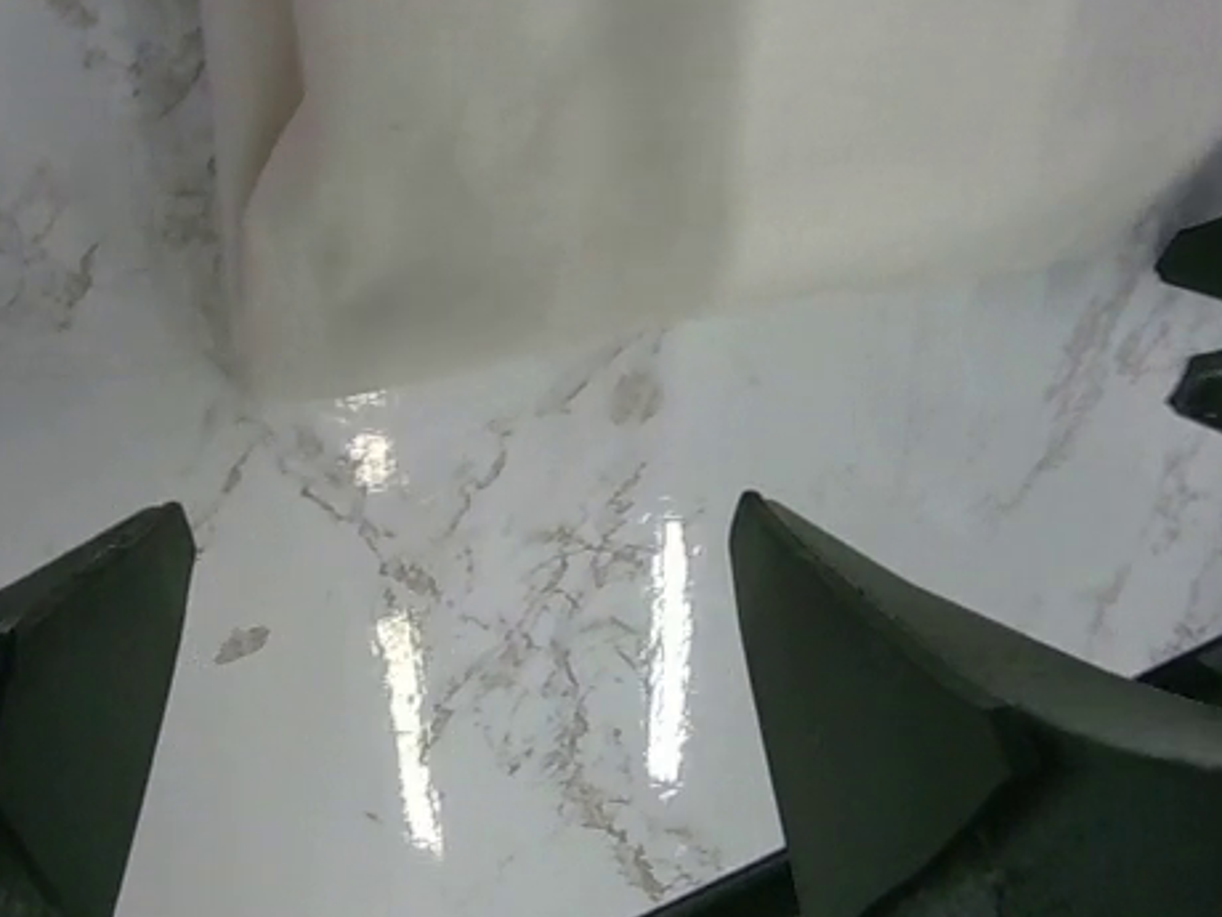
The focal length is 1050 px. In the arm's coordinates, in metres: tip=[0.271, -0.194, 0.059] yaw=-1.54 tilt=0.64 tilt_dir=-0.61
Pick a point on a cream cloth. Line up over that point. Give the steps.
Cream cloth: pixel (596, 49)
Spot straight below the gripper: (349, 410)
Error right in the picture: about 0.041 m
Error up in the picture: about 0.063 m
Picture right, in the arm's axes = (cos(yaw), sin(yaw)) = (cos(-1.54), sin(-1.54)) = (0.031, -1.000)
Picture up, in the arm's axes = (-sin(yaw), cos(yaw)) = (1.000, 0.031)
Move = error right * picture right + error up * picture up = 0.041 * (0.031, -1.000) + 0.063 * (1.000, 0.031) = (0.064, -0.039) m
Goal = tip + move = (0.271, -0.194) + (0.064, -0.039) = (0.335, -0.233) m
Distance to move = sqrt(0.064^2 + (-0.039)^2) = 0.075 m
Lined up before moving (within 0.02 m)? 0.075 >= 0.02, so no
